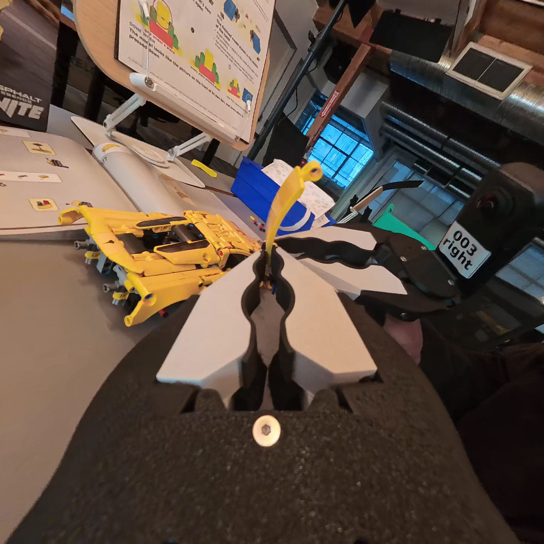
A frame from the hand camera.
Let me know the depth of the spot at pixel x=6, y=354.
0.129 m
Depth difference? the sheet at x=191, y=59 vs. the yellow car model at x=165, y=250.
0.186 m
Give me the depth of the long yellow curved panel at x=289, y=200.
0.115 m
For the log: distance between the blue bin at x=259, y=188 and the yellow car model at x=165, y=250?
0.488 m
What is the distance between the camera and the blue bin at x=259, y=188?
0.626 m
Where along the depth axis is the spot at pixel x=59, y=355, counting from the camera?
0.142 m
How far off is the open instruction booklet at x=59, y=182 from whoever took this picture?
0.241 m
